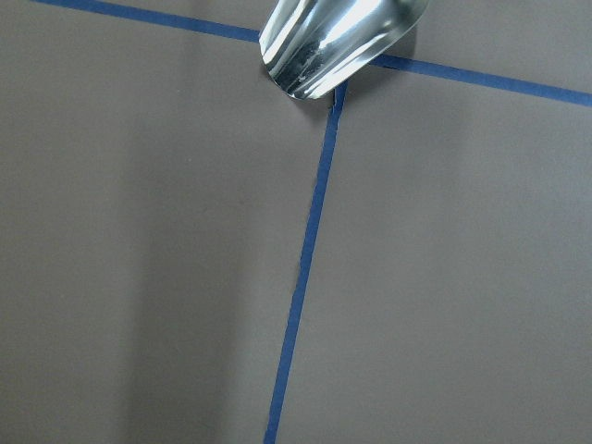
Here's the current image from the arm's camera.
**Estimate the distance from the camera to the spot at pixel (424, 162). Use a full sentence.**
The distance from the camera to the spot at pixel (424, 162) comes out to 35.9cm.

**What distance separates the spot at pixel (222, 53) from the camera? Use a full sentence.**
From where the picture was taken, the spot at pixel (222, 53) is about 35.8cm away.

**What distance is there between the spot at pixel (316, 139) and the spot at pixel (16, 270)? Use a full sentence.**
The distance of the spot at pixel (316, 139) from the spot at pixel (16, 270) is about 28.5cm.

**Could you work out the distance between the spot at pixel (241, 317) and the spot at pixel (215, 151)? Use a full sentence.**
The estimated distance from the spot at pixel (215, 151) to the spot at pixel (241, 317) is 14.5cm.

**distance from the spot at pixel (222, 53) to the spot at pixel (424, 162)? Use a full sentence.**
The spot at pixel (222, 53) and the spot at pixel (424, 162) sit about 19.2cm from each other.

